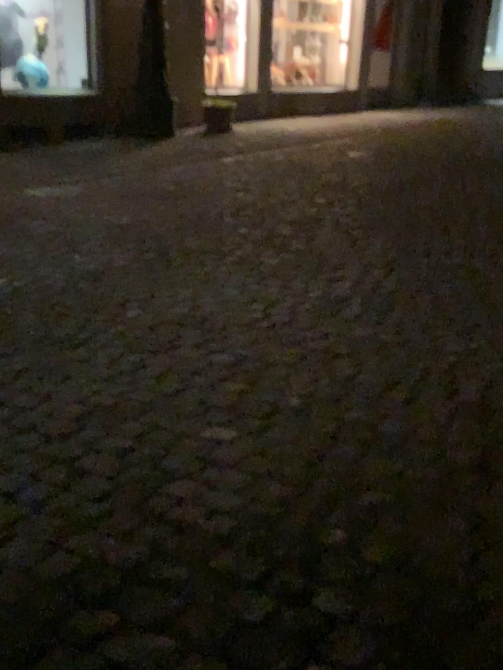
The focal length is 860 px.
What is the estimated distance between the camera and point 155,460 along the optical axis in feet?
9.77

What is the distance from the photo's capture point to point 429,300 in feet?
15.3

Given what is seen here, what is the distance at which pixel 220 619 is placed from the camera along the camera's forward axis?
2.11 m

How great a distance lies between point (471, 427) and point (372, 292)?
5.92ft

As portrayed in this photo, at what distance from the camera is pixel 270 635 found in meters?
2.05

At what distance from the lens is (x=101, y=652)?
2.02 metres

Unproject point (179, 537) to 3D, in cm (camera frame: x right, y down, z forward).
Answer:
(-21, 59, 249)

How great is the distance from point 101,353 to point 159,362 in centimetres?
31

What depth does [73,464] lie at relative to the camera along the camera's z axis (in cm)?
297

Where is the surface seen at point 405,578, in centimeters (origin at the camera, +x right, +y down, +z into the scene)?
(40, 64, 224)

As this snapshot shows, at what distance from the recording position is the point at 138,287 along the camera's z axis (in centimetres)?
500

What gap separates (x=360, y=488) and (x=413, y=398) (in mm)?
753

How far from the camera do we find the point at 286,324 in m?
4.30

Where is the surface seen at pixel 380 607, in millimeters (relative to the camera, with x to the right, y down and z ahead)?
(320, 677, 2114)

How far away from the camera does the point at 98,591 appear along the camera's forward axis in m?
2.26
